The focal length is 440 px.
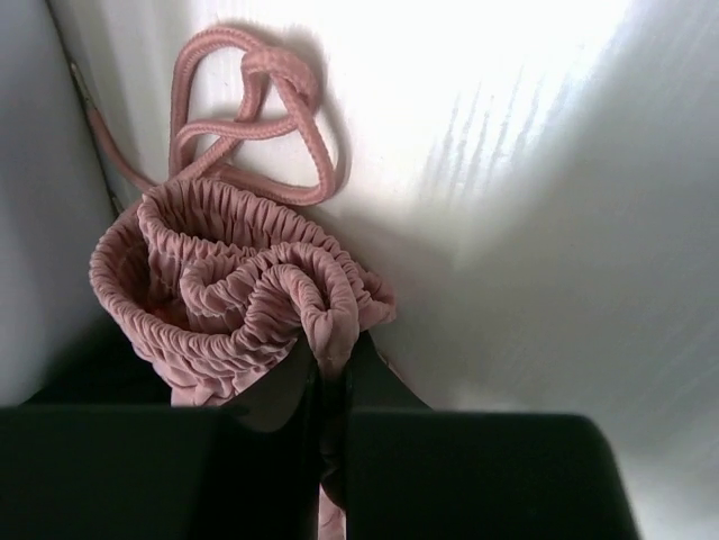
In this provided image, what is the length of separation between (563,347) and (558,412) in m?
0.03

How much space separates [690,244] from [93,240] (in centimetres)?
23.4

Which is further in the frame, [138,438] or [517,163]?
[517,163]

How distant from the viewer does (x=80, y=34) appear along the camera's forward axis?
152mm

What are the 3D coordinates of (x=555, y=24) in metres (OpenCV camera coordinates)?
(0.031, -0.040, 0.069)

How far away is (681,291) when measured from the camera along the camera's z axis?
0.08 metres

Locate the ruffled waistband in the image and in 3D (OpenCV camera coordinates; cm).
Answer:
(226, 282), at (-3.8, 0.2, 12.6)

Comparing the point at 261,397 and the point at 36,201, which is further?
the point at 36,201

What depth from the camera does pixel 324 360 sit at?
0.10m

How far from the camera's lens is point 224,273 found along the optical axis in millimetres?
135

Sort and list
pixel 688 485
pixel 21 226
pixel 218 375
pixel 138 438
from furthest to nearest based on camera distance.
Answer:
pixel 21 226, pixel 218 375, pixel 688 485, pixel 138 438

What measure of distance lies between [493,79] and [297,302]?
70 millimetres

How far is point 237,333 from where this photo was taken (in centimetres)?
12.5

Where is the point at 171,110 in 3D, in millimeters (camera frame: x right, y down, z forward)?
(-61, -54, 142)

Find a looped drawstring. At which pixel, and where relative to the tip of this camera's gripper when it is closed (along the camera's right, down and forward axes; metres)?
[260,91], offset (-0.020, -0.066, -0.032)

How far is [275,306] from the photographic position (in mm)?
123

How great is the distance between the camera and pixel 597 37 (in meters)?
0.07

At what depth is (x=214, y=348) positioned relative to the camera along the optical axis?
12.5cm

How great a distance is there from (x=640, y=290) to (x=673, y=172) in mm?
24
